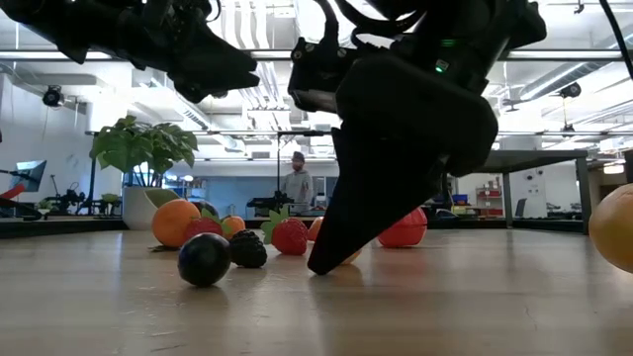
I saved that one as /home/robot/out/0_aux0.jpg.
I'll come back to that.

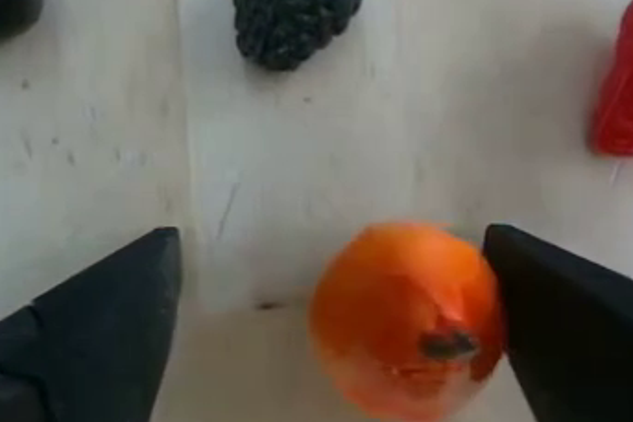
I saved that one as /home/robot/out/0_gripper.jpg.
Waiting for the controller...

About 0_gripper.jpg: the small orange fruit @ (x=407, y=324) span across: 3.0 centimeters.
